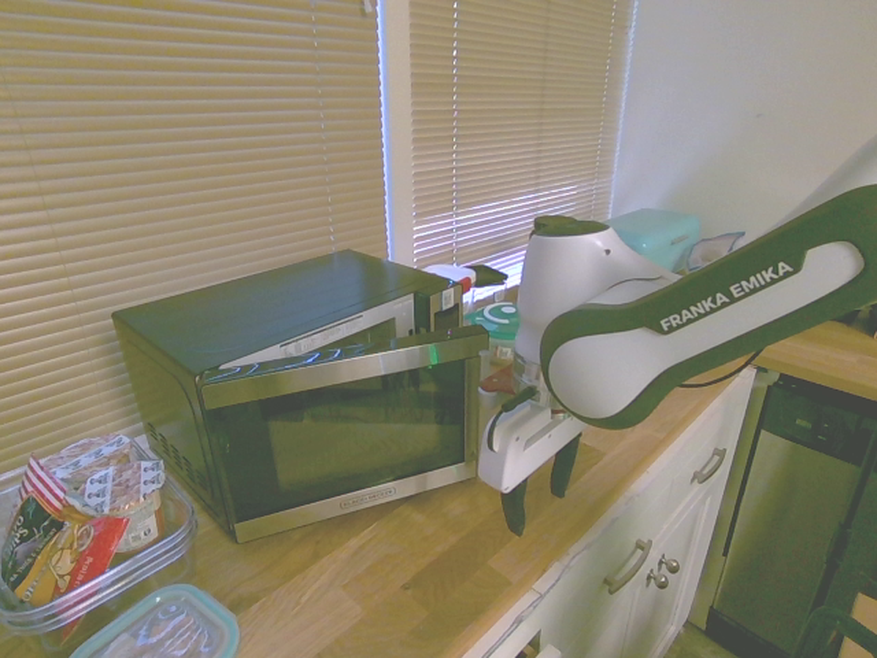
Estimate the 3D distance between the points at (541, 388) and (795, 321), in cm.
24.6
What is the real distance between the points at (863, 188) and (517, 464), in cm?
35.2
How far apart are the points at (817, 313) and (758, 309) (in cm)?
3.0
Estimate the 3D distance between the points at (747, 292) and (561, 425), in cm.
28.5
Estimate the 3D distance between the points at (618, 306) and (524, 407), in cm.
17.6
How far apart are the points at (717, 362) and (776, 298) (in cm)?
5.4
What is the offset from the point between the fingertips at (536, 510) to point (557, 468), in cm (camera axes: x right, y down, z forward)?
2.7, -4.8, 1.1
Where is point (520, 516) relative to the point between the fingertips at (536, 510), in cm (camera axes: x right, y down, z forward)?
-2.8, -1.3, -5.7
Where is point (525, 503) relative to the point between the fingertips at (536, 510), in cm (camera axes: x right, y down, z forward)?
-2.2, -2.6, -5.6
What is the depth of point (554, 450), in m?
0.591
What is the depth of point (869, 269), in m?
0.303
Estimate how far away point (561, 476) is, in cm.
66.5
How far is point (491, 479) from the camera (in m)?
0.540
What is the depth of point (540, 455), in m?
0.571
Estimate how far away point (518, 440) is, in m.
0.524
